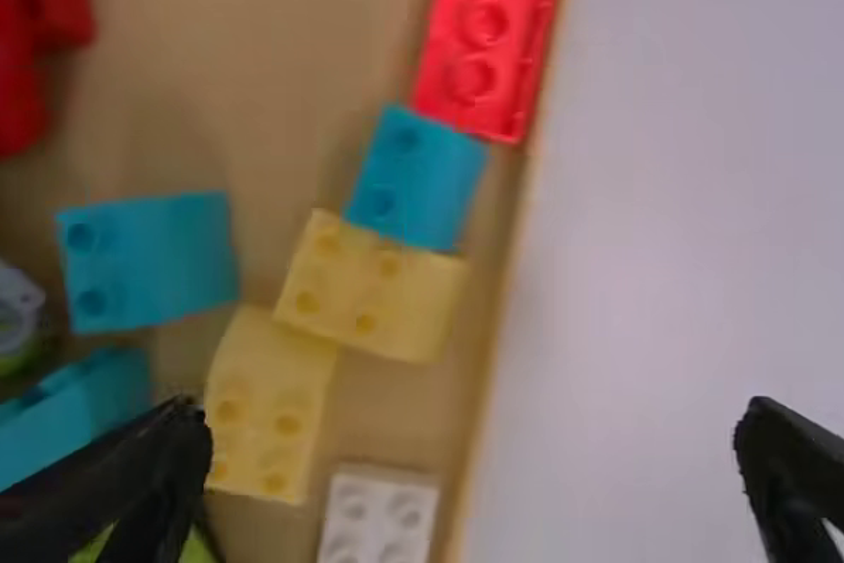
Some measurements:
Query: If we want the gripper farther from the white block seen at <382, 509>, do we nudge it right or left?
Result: Right.
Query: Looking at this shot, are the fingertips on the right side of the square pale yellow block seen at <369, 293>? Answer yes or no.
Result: Yes.
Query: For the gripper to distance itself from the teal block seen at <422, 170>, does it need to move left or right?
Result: Right.
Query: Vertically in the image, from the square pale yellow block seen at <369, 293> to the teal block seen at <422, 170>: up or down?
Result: Up.
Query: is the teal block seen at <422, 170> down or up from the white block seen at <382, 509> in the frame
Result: Up.
